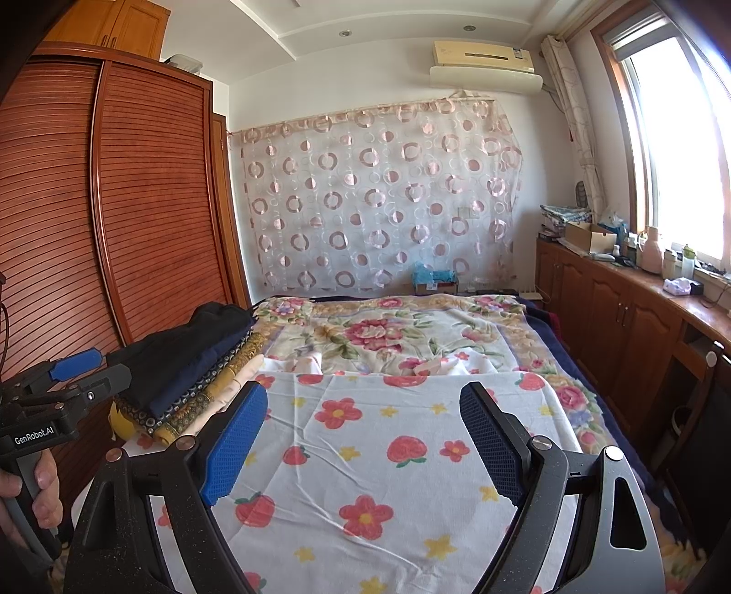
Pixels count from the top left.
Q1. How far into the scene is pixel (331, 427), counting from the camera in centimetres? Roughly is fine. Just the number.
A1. 37

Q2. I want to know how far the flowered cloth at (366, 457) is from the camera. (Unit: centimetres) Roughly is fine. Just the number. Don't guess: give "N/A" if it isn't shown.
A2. 32

